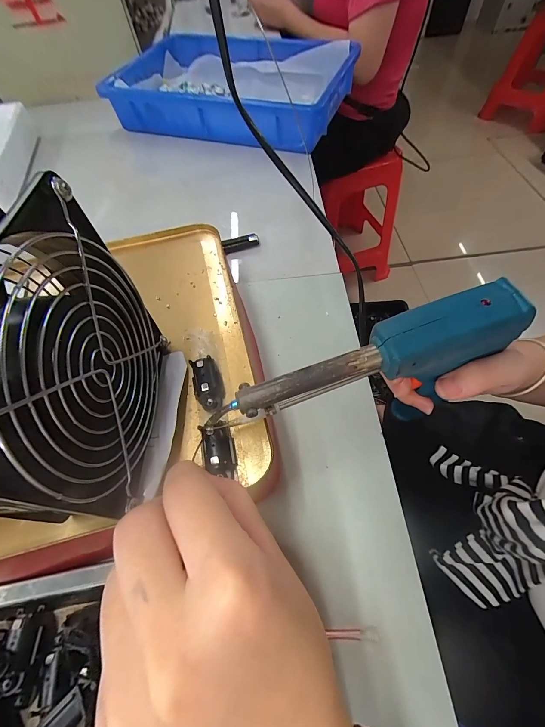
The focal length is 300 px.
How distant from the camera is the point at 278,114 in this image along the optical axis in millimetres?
419

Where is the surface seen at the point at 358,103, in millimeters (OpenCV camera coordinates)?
(218, -656, 770)

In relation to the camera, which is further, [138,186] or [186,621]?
[138,186]

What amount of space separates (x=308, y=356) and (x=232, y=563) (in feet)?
0.686

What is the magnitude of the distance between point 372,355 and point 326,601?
0.515ft

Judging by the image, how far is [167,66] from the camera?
0.574 m

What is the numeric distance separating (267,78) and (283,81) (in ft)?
0.101

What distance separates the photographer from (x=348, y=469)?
232mm

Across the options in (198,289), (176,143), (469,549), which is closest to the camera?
(198,289)

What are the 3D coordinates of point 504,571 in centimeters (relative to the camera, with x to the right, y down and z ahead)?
(21.3, 19.1, 27.2)

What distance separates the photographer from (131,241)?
10.98 inches

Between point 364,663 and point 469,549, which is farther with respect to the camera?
point 469,549

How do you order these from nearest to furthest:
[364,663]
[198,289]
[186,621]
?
[186,621] < [364,663] < [198,289]

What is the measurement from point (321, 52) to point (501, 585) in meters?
0.786

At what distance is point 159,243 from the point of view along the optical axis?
0.916 ft

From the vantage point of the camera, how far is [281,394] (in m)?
0.159

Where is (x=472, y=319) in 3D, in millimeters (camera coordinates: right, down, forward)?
(102, -22, 153)

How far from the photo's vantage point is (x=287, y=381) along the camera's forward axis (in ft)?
0.525

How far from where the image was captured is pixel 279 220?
1.300 ft

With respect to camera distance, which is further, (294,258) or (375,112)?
(375,112)

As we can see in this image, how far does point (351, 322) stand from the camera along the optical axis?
29.6 cm

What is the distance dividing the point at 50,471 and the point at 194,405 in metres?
0.085

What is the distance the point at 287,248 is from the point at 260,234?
0.043m
